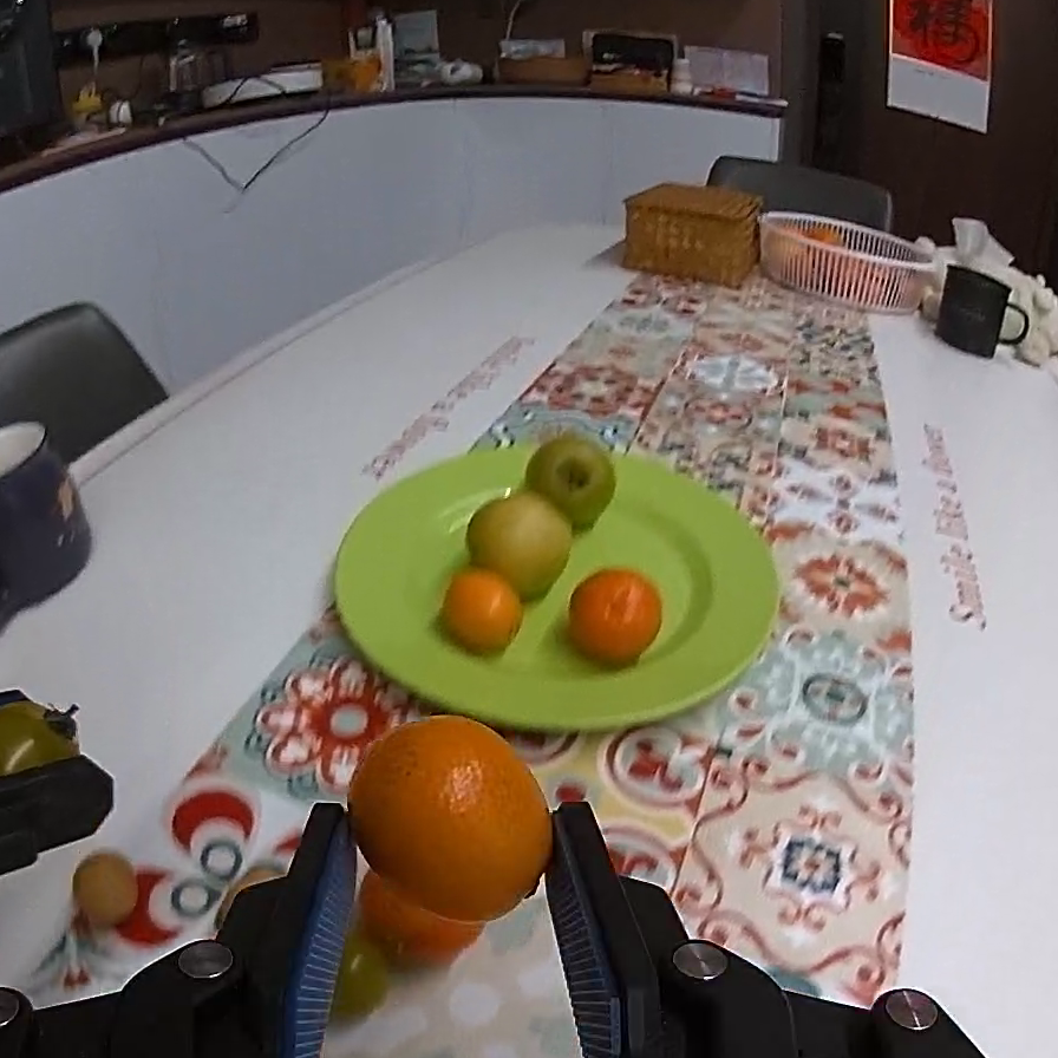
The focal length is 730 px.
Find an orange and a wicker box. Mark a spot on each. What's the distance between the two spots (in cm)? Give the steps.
Orange: at (449, 814), depth ≈ 10.1 cm
Wicker box: at (685, 233), depth ≈ 76.2 cm
Gap in the image plane ≈ 58.2 cm
Depth gap = 76.2 - 10.1 = 66.1 cm
Straight-line distance = sqrt(gap in the image plane^2 + depth gap^2) = sqrt(58.2^2 + 66.1^2) = 88.1 cm
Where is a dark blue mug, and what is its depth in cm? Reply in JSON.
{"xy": [15, 526], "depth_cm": 35.1}
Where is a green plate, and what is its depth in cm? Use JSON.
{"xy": [665, 526], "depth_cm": 38.6}
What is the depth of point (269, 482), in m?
0.47
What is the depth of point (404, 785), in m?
0.10
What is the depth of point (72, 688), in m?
0.33
